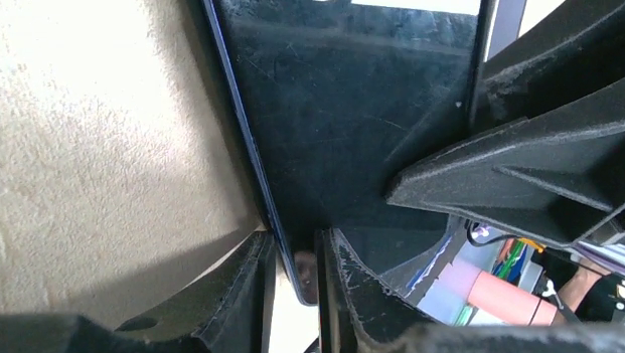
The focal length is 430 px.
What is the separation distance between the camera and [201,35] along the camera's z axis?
0.338ft

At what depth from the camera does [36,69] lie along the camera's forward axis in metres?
0.078

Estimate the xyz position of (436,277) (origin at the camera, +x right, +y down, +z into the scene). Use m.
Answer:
(0.127, 0.103, 0.444)

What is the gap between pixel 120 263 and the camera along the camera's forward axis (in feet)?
0.369

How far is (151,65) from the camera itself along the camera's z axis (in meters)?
0.097

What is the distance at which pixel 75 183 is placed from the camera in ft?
0.307

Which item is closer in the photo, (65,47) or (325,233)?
(65,47)

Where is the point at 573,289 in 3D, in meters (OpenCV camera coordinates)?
(0.838, 0.362, 1.373)

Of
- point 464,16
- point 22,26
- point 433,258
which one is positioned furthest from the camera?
point 433,258

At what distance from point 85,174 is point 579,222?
162 mm

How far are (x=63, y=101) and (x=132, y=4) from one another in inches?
0.93

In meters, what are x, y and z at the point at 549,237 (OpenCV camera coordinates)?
(0.090, 0.023, 0.163)

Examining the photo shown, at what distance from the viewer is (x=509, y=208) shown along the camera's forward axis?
163 mm

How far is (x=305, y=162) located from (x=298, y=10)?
0.148 ft

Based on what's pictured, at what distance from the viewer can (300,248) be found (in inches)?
5.93

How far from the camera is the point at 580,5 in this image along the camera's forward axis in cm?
14.2

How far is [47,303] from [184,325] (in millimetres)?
50

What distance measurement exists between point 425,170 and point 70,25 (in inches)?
4.22

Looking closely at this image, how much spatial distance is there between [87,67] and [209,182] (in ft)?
0.166

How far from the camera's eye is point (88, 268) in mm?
105

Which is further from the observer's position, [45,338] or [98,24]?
[98,24]

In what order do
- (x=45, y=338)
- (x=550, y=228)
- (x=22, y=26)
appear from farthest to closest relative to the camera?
(x=550, y=228) > (x=22, y=26) > (x=45, y=338)

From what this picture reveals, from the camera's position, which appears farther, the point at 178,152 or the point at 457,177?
the point at 457,177
